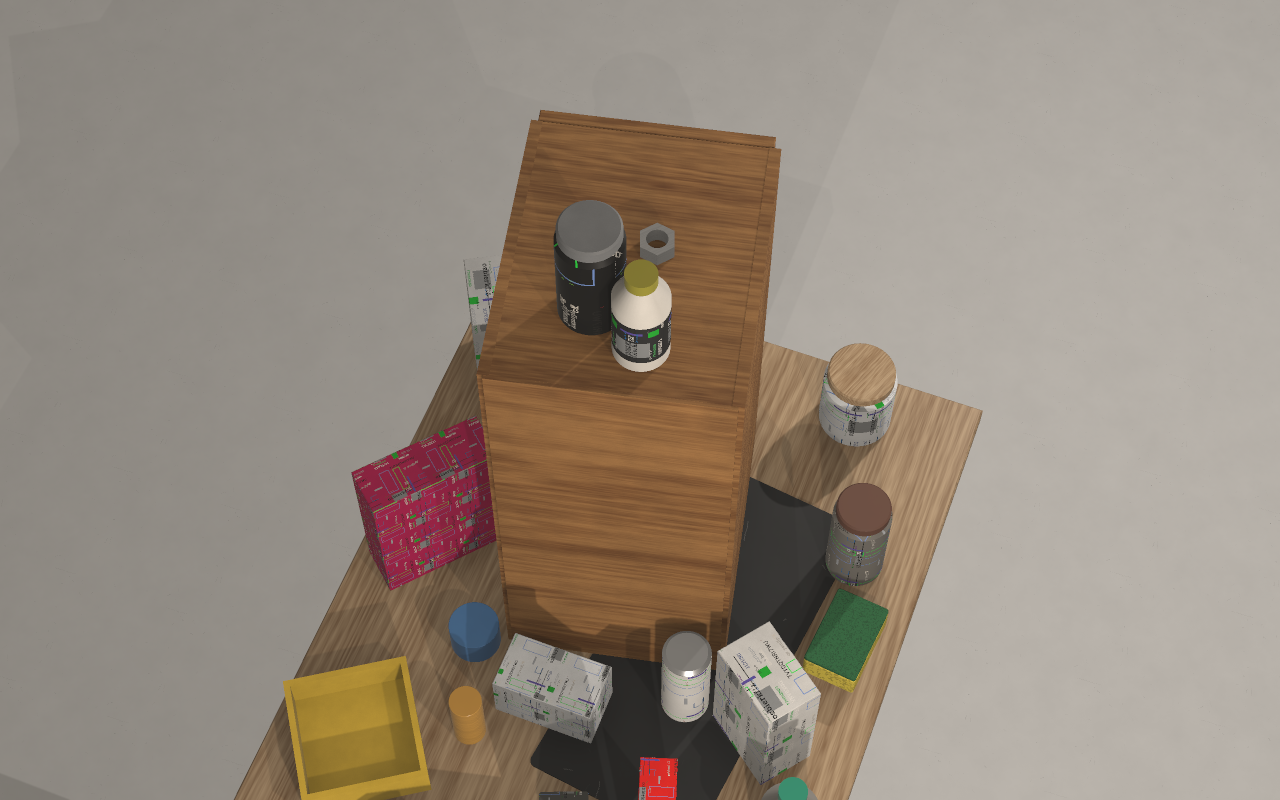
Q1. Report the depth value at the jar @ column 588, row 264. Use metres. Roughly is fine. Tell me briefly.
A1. Depth: 1.9 m.

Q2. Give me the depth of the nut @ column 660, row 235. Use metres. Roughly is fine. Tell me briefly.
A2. It's 2.1 m away.

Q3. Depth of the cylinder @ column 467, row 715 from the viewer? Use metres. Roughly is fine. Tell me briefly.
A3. Roughly 2.4 m from the viewpoint.

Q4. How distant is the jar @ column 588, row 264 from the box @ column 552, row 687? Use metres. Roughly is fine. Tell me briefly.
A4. About 0.6 m, straight-line.

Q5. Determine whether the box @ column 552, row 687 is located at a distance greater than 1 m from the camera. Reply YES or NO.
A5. YES

